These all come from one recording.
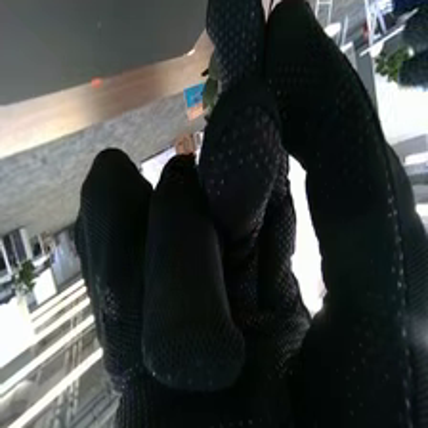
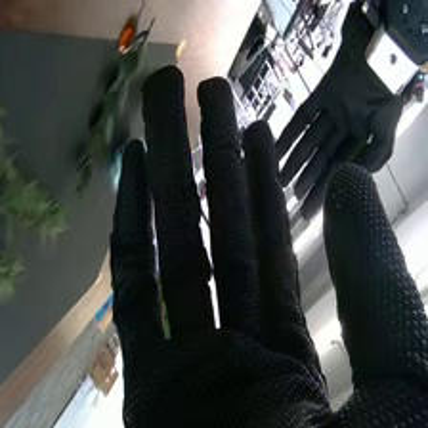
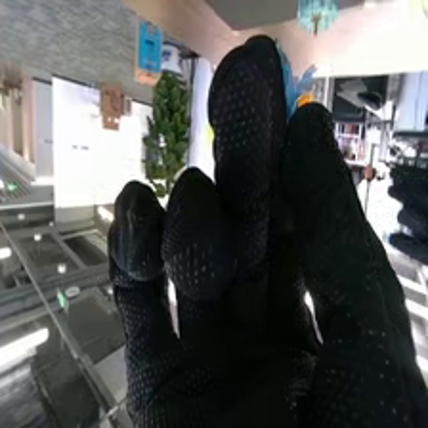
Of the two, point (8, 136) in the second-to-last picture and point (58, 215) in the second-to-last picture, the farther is point (58, 215) in the second-to-last picture.
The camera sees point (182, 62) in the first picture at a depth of 29.7 cm.
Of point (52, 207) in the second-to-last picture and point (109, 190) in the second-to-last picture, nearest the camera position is point (52, 207) in the second-to-last picture.
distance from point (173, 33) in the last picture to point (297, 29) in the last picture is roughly 23.9 cm
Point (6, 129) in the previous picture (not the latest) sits 11.7 cm from the camera.
